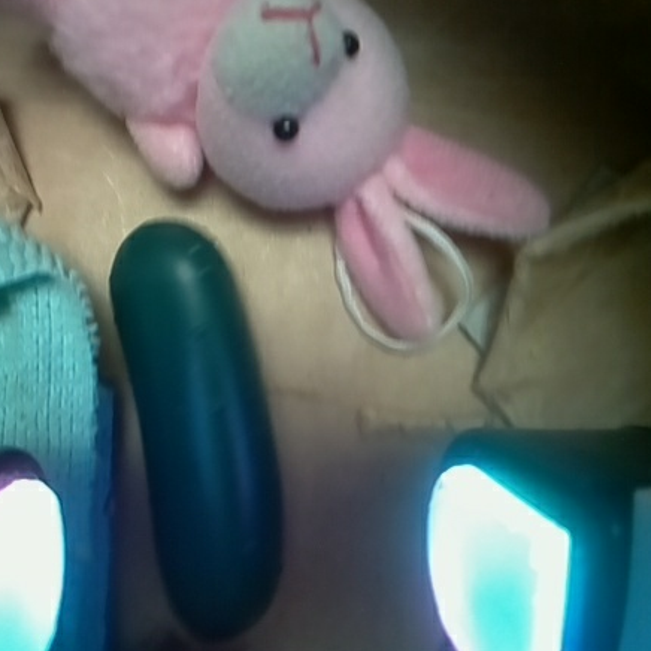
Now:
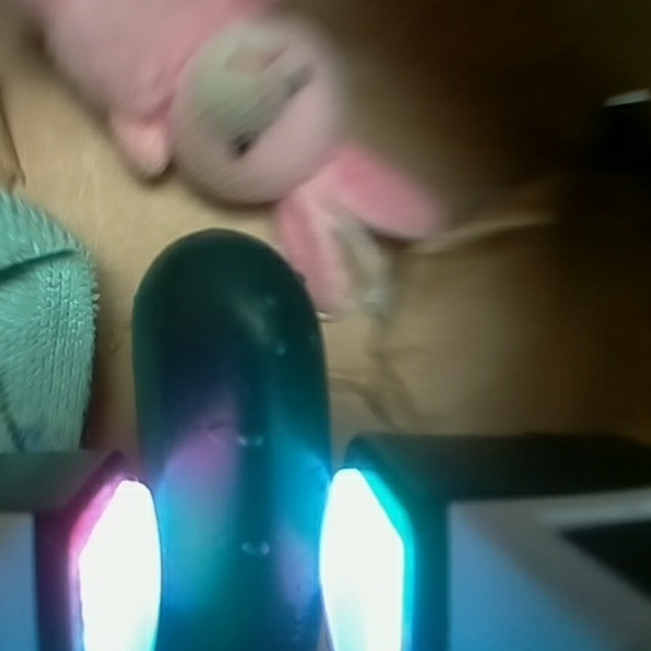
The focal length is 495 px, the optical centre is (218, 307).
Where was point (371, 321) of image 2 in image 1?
[465, 350]
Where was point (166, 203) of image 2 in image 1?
[204, 222]
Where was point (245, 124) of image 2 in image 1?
[281, 104]
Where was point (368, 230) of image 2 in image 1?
[451, 233]
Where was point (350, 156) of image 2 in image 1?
[420, 144]
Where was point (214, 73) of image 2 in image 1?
[241, 42]
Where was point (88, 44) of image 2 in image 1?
[93, 34]
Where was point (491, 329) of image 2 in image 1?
[617, 348]
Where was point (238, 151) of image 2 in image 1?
[277, 142]
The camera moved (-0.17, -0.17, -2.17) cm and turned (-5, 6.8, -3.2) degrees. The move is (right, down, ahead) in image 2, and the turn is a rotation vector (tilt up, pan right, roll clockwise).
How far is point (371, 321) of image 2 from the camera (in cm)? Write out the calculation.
In image 1: (465, 350)
Lens distortion: small
With the camera's turn undone = (465, 350) rotated by (5, -6.8, 3.2) degrees = (393, 317)
Parallax in x = 393 - 371 = 22 px
Pixels from centre = 393 - 218 = 175 px
Depth = (focal length * move right - pixels from centre * move ahead) / parallax = (495 * (-0.17) - 175 * (-2.17)) / 22 = (-84.15 - (-379.75)) / 22 = 295.6 / 22 = 13.4 cm
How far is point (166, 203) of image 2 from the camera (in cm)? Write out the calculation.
In image 1: (204, 222)
Lens distortion: small
With the camera's turn undone = (204, 222) rotated by (5, -6.8, 3.2) degrees = (150, 173)
Parallax in y = 173 - 203 = -30 px
Pixels from centre = 173 - 307 = -134 px
Depth = (focal length * move down - pixels from centre * move ahead) / parallax = (495 * (-0.17) - (-134) * (-2.17)) / (-30) = (-84.15 - 290.78) / (-30) = -374.93 / (-30) = 12.5 cm
